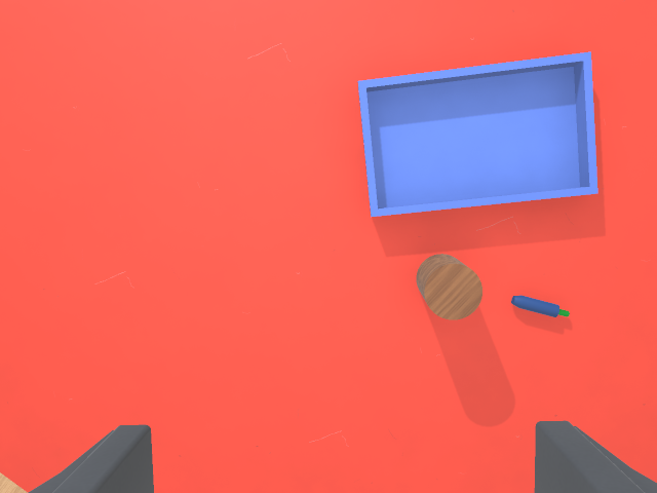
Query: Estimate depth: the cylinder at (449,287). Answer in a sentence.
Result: The photo places the cylinder at (449,287) at a depth of 0.388 metres.
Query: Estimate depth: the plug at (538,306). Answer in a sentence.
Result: The photo places the plug at (538,306) at a depth of 0.433 metres.
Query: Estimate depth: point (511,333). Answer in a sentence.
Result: The photo places point (511,333) at a depth of 0.450 metres.
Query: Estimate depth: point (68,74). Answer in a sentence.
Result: The photo places point (68,74) at a depth of 0.450 metres.
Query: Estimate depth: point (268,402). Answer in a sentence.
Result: The photo places point (268,402) at a depth of 0.473 metres.
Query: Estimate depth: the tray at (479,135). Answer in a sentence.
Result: The photo places the tray at (479,135) at a depth of 0.429 metres.
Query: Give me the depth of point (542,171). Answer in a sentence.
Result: In camera coordinates, point (542,171) has a depth of 0.429 metres.
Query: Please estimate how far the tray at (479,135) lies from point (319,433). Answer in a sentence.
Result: Measured point to point, the tray at (479,135) and point (319,433) are 0.316 metres apart.
